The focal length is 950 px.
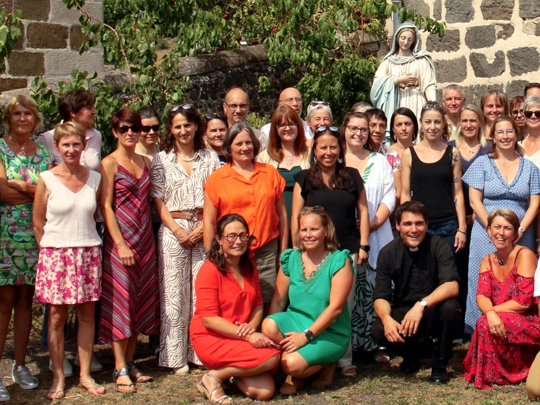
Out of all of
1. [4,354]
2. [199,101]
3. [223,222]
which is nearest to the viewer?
[223,222]

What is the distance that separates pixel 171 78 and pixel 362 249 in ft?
6.89

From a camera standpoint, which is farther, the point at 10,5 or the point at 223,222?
the point at 10,5

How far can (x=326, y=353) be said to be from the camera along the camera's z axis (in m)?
4.82

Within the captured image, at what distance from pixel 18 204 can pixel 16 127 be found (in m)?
0.39

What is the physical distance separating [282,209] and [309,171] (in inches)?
10.2

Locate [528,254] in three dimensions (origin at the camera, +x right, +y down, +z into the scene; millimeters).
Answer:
(1326, 270, 4815)

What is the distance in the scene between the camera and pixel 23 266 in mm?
5001

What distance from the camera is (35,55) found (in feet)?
26.5

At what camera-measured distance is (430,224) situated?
5.49 metres

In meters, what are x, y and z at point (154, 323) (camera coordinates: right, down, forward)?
(-0.63, 0.67, 5.33)

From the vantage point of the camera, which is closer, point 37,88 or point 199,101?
point 37,88

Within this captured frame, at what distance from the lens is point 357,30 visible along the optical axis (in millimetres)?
8218

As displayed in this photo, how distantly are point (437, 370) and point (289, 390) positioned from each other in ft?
2.60

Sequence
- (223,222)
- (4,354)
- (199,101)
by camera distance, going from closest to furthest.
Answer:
(223,222) < (4,354) < (199,101)

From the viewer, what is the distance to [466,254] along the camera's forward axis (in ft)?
18.3

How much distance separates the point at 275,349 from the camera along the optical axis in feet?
15.5

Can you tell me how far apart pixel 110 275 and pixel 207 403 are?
0.88 meters

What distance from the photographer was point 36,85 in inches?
235

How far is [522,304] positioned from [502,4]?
4.19 metres

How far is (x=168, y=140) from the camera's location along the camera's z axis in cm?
535

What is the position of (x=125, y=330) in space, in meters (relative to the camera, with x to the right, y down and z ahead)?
(-0.75, 0.67, 5.11)

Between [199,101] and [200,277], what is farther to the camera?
[199,101]
